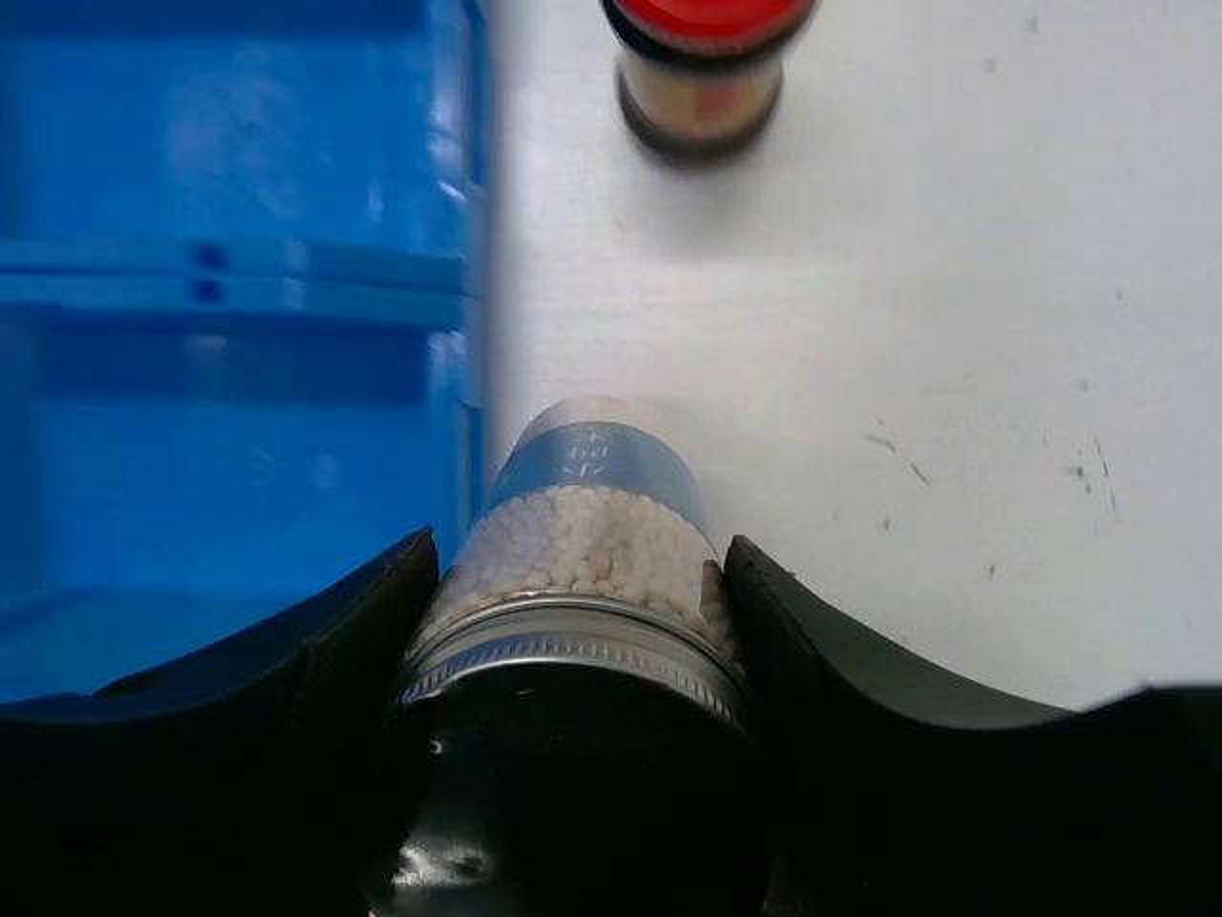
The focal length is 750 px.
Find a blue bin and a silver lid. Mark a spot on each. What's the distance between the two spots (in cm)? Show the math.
Blue bin: at (243, 182), depth ~ 33.3 cm
Silver lid: at (608, 635), depth ~ 9.7 cm
Difference across the image ~ 22.4 cm
Depth difference = 33.3 - 9.7 = 23.6 cm
Straight-line distance = sqrt(difference across the image**2 + depth difference**2) = sqrt(22.4**2 + 23.6**2) = 32.5 cm
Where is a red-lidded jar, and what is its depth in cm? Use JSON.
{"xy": [701, 75], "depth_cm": 21.5}
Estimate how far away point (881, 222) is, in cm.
31.7
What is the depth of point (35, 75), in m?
0.33
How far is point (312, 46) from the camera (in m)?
0.32
